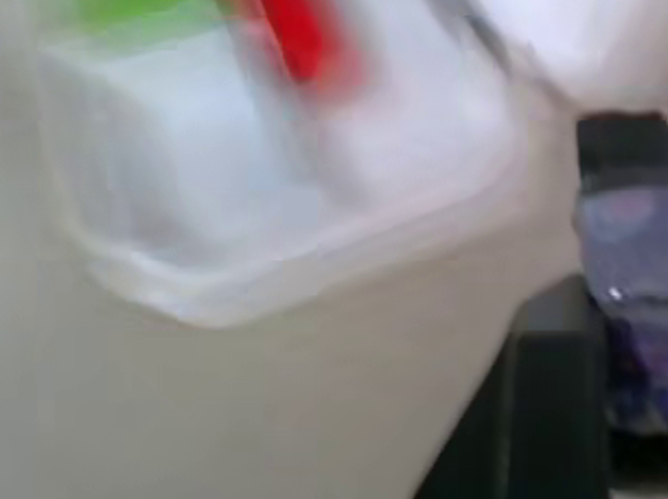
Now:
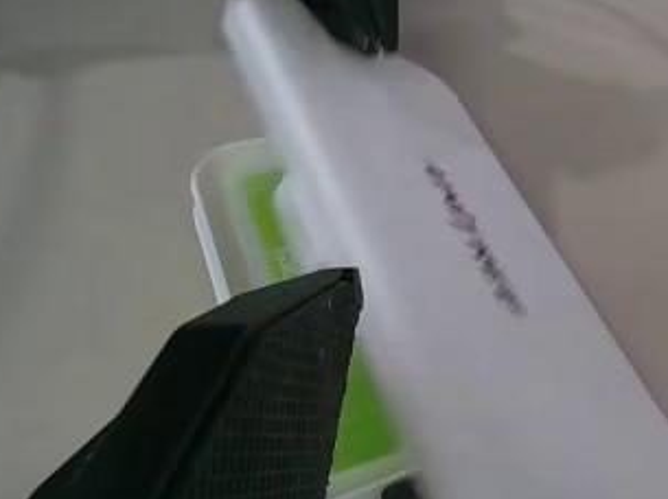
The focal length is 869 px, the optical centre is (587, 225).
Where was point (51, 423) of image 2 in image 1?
out of view
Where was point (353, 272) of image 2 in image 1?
on the gripper
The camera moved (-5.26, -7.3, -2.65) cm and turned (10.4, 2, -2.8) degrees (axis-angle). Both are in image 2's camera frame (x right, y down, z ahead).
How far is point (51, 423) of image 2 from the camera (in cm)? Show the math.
In image 1: out of view, so can't triangulate
Estimated depth ≈ 22.9 cm
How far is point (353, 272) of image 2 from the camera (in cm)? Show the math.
In image 1: it moves with the camera, so can't triangulate
Estimated depth ≈ 10.2 cm
